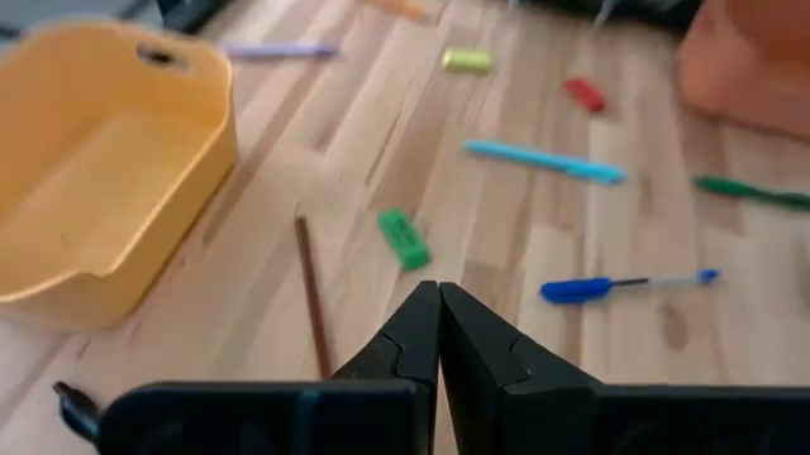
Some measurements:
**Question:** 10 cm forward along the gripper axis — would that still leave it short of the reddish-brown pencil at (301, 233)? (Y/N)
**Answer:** Y.

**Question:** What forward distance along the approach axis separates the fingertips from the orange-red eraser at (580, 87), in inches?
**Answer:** Around 13.5 in forward.

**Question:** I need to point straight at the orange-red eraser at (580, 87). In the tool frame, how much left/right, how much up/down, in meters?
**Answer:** To center the orange-red eraser at (580, 87) on the tool axis, the gripper moves 0.164 m right and 0.051 m up.

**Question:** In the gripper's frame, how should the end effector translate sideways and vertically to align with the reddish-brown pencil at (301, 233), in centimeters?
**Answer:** The gripper should go 8.8 cm left and 4.8 cm down.

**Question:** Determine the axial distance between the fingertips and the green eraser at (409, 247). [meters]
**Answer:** It's 0.176 m.

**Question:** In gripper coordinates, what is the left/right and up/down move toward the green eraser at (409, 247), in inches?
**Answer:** To center the green eraser at (409, 247) on the tool axis, the gripper moves 0.4 in left and 2.2 in down.

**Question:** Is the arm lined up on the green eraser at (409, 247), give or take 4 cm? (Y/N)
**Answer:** N.

